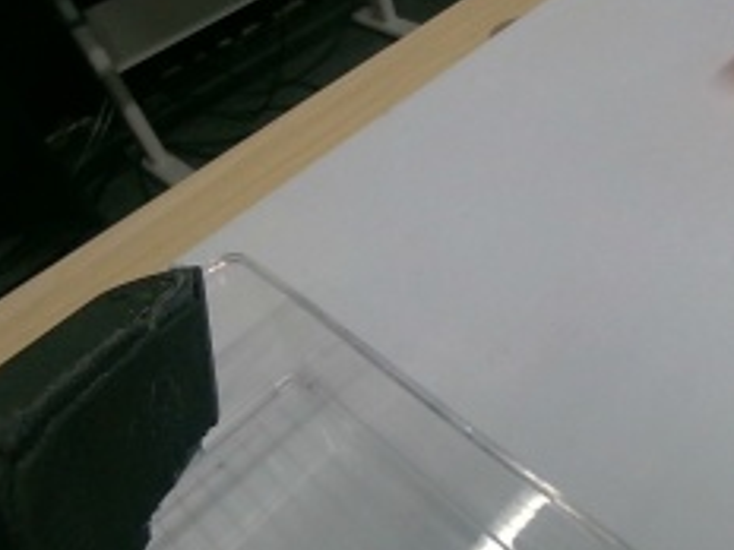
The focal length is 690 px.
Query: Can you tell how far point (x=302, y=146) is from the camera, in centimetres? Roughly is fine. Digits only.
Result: 50
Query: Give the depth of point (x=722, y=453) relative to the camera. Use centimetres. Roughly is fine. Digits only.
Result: 24
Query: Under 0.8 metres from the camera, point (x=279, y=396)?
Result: Yes
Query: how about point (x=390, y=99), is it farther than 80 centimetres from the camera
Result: No
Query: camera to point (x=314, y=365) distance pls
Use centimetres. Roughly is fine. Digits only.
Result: 33
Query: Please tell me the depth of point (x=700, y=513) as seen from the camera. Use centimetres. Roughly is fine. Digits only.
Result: 23
